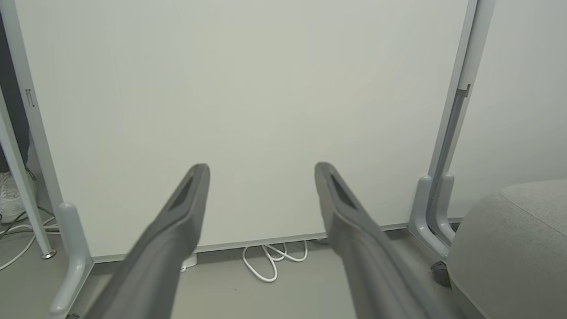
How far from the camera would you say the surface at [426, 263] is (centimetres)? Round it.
85 centimetres
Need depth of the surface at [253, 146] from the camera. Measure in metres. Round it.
0.68 metres
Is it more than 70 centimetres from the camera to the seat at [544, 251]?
Nope
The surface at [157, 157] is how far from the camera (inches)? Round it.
25 inches
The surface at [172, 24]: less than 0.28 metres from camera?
Nope
